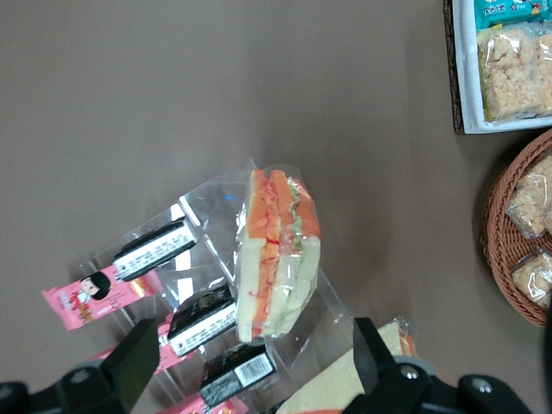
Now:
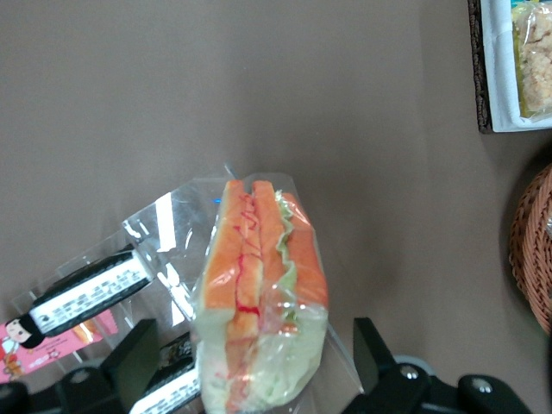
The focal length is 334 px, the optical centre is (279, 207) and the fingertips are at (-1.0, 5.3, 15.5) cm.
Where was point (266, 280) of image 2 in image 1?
[283, 226]
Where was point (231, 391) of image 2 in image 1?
[258, 307]
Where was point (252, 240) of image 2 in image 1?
[272, 206]
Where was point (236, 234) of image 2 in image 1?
[263, 202]
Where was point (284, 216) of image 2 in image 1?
[293, 193]
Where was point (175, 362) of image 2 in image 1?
[212, 304]
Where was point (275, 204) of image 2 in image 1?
[287, 185]
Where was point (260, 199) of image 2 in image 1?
[276, 182]
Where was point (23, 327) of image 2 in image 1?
[94, 283]
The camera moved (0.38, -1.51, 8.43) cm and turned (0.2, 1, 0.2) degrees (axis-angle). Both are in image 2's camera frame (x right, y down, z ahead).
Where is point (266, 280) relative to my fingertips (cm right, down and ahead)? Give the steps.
Same point in image 1: (283, 226)
Lens distortion: small
With the camera's turn undone = (283, 226) rotated by (-0.2, -1, -0.2) degrees = (277, 227)
Parallax in y = 227 - 280 = -53 px
Pixels from centre = 227 - 207 = 20 px
Depth = (focal length · move down - pixels from centre · move ahead) / parallax = (334 · (-1.51) - 20 · 8.43) / (-53) = (-504.34 - 168.6) / (-53) = -672.94 / (-53) = 12.7 cm
Right of the camera = (x - centre x) · depth / focal length = (266 - 279) · 12.7 / 334 = -0.5 cm
Down from the camera = (y - centre y) · depth / focal length = (280 - 207) · 12.7 / 334 = 2.8 cm
From the fingertips = (right, down, depth) - fingertips = (-0.5, 2.8, 12.7) - (-1.0, 5.3, 15.5) = (0.5, -2.5, -2.8) cm
Between the fingers? no
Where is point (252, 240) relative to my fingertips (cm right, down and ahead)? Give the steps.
Same point in image 1: (272, 206)
Lens distortion: small
With the camera's turn undone = (272, 206) rotated by (-0.2, -1, -0.2) degrees = (266, 207)
Parallax in y = 207 - 240 = -33 px
Pixels from centre = 207 - 207 = 0 px
Depth = (focal length · move down - pixels from centre · move ahead) / parallax = (334 · (-1.51) - 0 · 8.43) / (-33) = (-504.34 - 0) / (-33) = -504.34 / (-33) = 15.3 cm
Right of the camera = (x - centre x) · depth / focal length = (252 - 279) · 15.3 / 334 = -1.2 cm
Down from the camera = (y - centre y) · depth / focal length = (240 - 207) · 15.3 / 334 = 1.5 cm
From the fingertips = (right, down, depth) - fingertips = (-1.2, 1.5, 15.3) - (-1.0, 5.3, 15.5) = (-0.2, -3.8, -0.2) cm
Between the fingers? no
